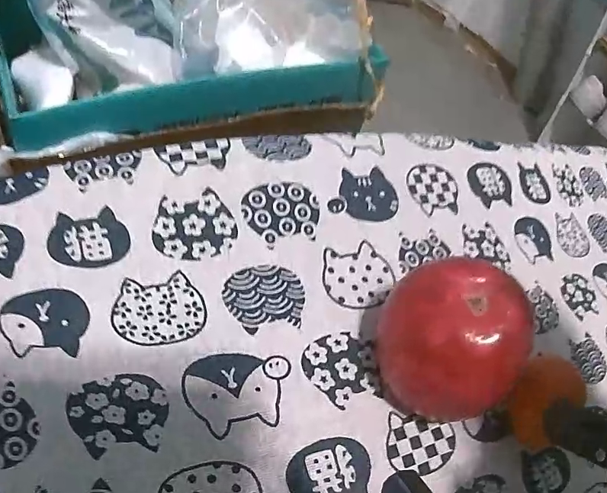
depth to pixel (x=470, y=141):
32.2 centimeters
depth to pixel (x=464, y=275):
19.0 centimeters
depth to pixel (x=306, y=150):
26.3 centimeters
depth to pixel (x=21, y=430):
13.8 centimeters
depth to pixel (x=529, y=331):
18.6 centimeters
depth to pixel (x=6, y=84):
30.0 centimeters
